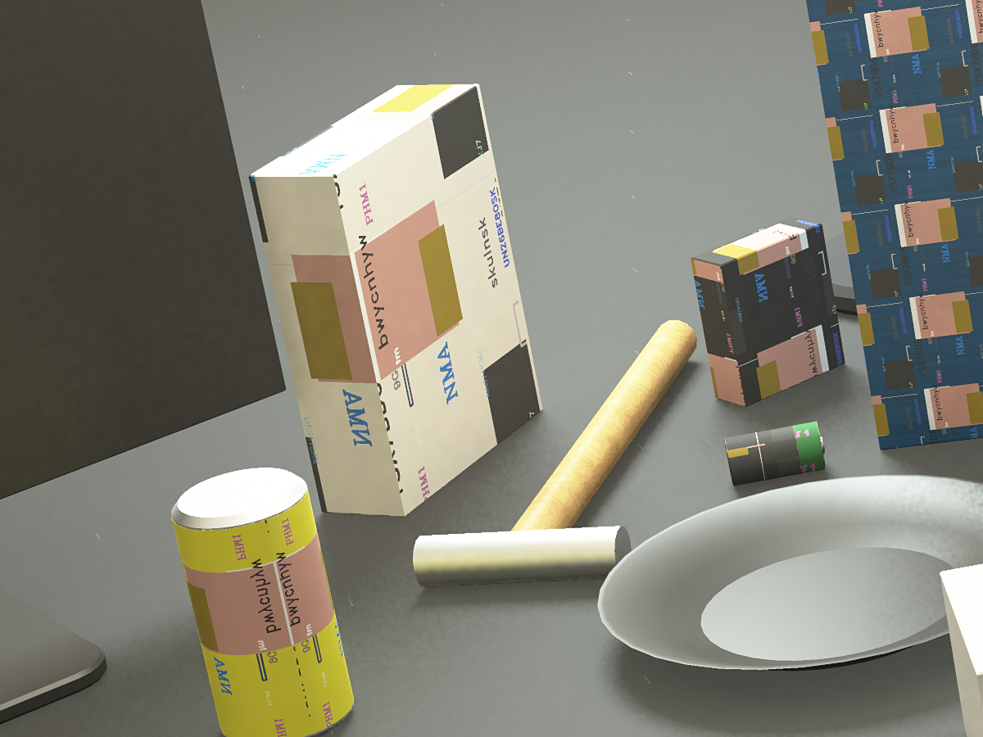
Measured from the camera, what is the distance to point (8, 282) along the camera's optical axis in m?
1.96

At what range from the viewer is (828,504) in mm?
1942

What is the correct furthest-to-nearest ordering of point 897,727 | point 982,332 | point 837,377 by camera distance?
point 837,377 > point 982,332 > point 897,727

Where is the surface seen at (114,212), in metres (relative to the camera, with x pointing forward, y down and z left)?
(1.984, -0.081, 0.196)

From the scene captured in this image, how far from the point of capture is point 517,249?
2.49 metres

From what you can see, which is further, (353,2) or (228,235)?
(353,2)

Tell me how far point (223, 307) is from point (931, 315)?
37.5 centimetres

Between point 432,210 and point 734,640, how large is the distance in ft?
1.21

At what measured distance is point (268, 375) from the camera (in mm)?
2051

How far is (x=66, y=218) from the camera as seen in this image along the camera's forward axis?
197.0cm

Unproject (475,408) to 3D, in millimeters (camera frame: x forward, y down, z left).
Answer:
(2136, 22, 9)

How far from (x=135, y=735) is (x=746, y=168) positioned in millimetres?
831

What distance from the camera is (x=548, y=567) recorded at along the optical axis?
1943 mm

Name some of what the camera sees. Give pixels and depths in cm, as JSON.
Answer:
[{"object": "box", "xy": [397, 297], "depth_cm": 206.8}, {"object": "battery", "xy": [775, 454], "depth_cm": 201.7}]

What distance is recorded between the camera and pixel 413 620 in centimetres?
194.4

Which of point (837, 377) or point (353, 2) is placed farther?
point (353, 2)

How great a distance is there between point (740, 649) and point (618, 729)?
0.08 metres

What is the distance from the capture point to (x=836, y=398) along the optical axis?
2126 mm
